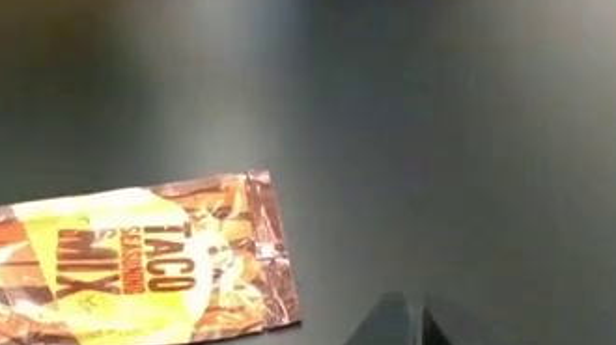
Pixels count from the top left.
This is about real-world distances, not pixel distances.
What's the length of the vector from the point at (262, 319) to the point at (467, 157)? 12.4 cm
Need to know the nearer one: the point at (204, 254) or the point at (426, 47). The point at (204, 254)
Verify: the point at (262, 319) has smaller depth from the camera than the point at (286, 144). Yes
What is the depth value of the point at (2, 209)? 26.5 cm
What's the range from the camera to the point at (385, 181)? 28.0 cm
